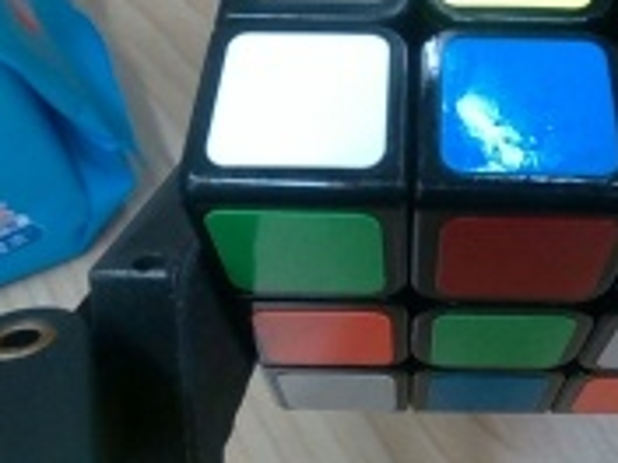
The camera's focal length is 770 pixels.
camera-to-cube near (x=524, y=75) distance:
6 centimetres
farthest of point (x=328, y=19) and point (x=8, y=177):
point (x=8, y=177)
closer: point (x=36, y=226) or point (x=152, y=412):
point (x=152, y=412)
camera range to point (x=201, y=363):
7 centimetres
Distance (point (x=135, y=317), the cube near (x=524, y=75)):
4 centimetres
